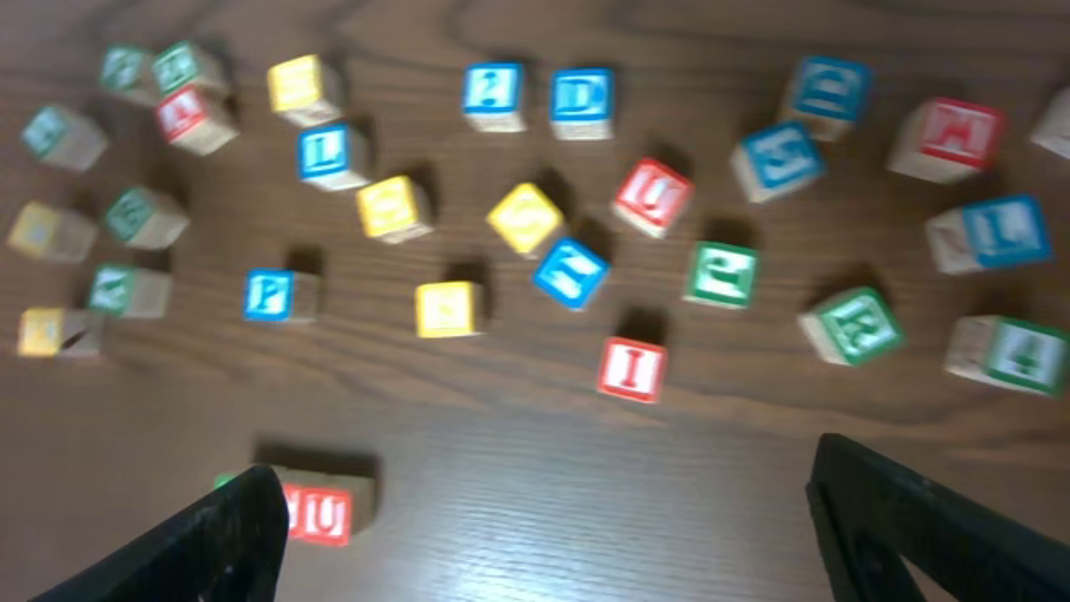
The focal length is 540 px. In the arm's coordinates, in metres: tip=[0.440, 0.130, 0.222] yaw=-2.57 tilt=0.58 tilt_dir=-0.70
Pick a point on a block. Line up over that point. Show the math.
Block: at (778, 166)
Going straight down, the gripper lands at: (605, 407)
Offset right in the image ≈ 0.092 m
Offset up in the image ≈ 0.126 m
Image right, in the arm's axes = (cos(yaw), sin(yaw)) = (cos(-2.57), sin(-2.57)) = (-0.841, -0.541)
Image up, in the arm's axes = (-sin(yaw), cos(yaw)) = (0.541, -0.841)
Move = offset right × image right + offset up × image up = 0.092 × (-0.841, -0.541) + 0.126 × (0.541, -0.841) = (-0.009, -0.156) m
Target = tip + move = (0.440, 0.130) + (-0.009, -0.156) = (0.431, -0.026) m
Length of the move = √((-0.009)² + (-0.156)²) = 0.156 m
Already lined up (within 0.02 m)? 0.156 ≥ 0.02, so no
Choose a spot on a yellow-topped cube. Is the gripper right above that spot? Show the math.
Yellow-topped cube: at (525, 218)
Going straight down, the gripper lands at: (605, 407)
Offset right in the image ≈ -0.041 m
Offset up in the image ≈ 0.105 m
Image right, in the arm's axes = (cos(yaw), sin(yaw)) = (cos(-2.57), sin(-2.57)) = (-0.841, -0.541)
Image up, in the arm's axes = (-sin(yaw), cos(yaw)) = (0.541, -0.841)
Move = offset right × image right + offset up × image up = -0.041 × (-0.841, -0.541) + 0.105 × (0.541, -0.841) = (0.091, -0.066) m
Target = tip + move = (0.440, 0.130) + (0.091, -0.066) = (0.531, 0.064) m
Length of the move = √(0.091² + (-0.066)²) = 0.112 m
Lined up (within 0.02 m)? 0.112 ≥ 0.02, so no
